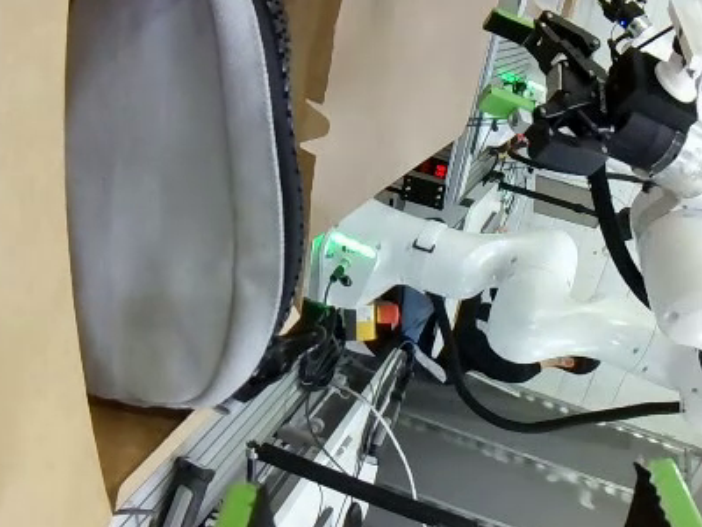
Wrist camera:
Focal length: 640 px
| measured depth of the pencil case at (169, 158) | 232 mm |
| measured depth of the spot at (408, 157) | 808 mm |
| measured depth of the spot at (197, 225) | 242 mm |
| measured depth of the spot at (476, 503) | 3488 mm |
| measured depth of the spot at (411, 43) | 672 mm |
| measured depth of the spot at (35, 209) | 160 mm |
